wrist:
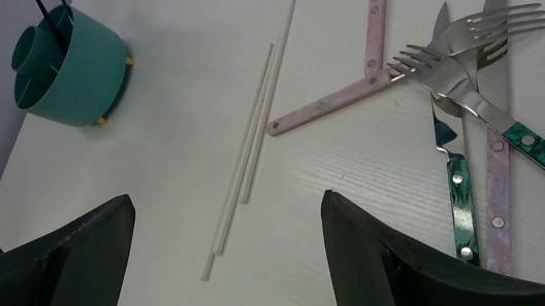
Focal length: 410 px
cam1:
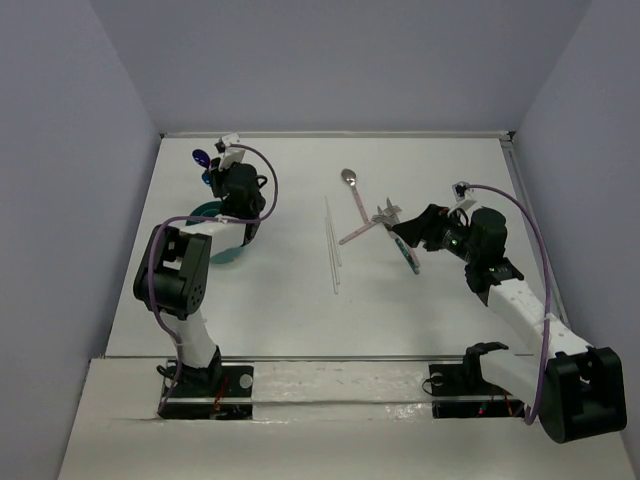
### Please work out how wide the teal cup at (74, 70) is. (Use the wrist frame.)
5.7 inches.

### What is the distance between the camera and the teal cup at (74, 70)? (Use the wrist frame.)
18.7 inches.

